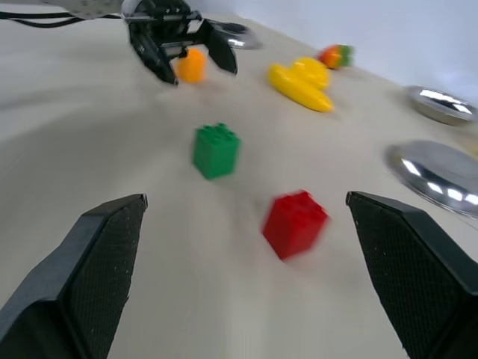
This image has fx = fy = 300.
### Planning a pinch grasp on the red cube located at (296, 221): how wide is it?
Side to side, the width of the red cube located at (296, 221) is about 4.7 cm.

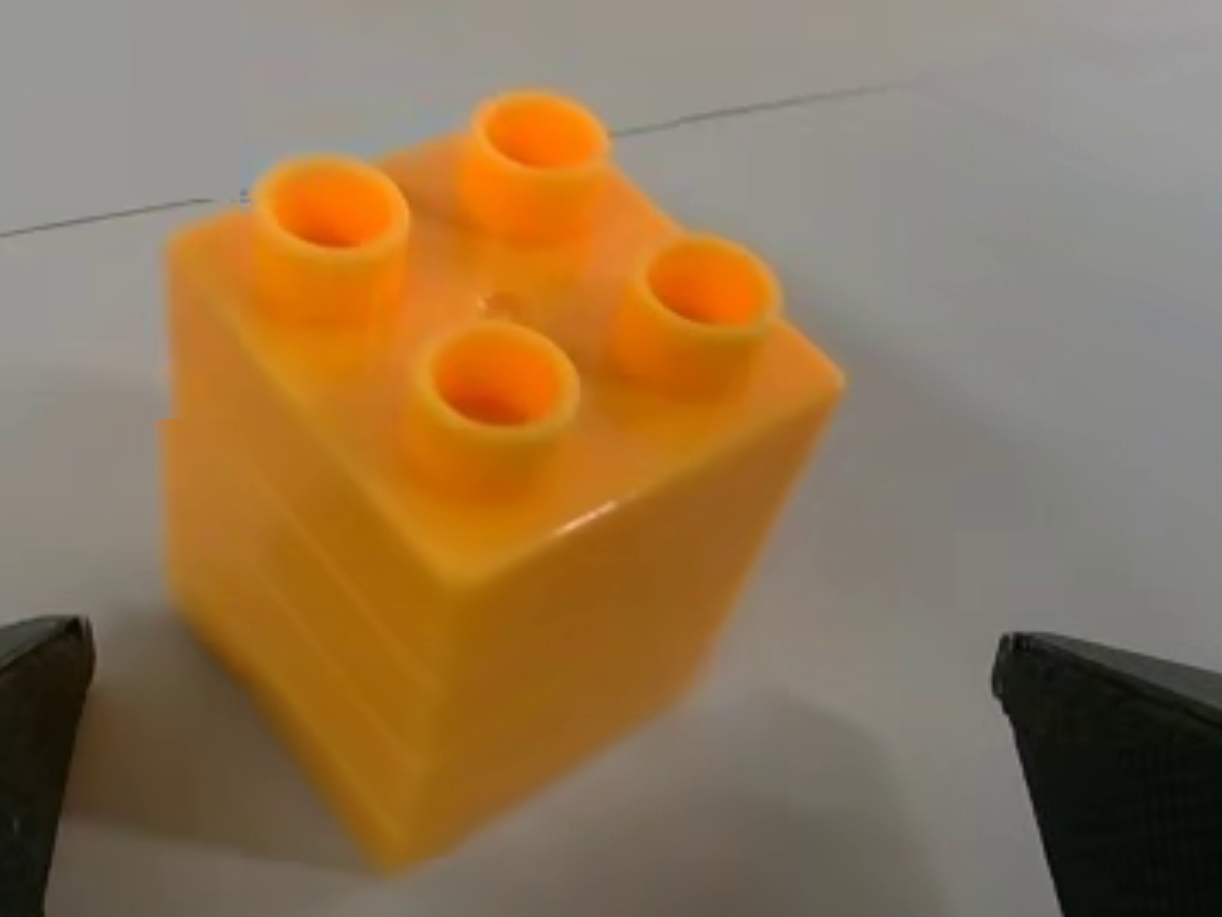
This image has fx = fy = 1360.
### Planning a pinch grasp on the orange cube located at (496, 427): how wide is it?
Side to side, the width of the orange cube located at (496, 427) is about 4.9 cm.

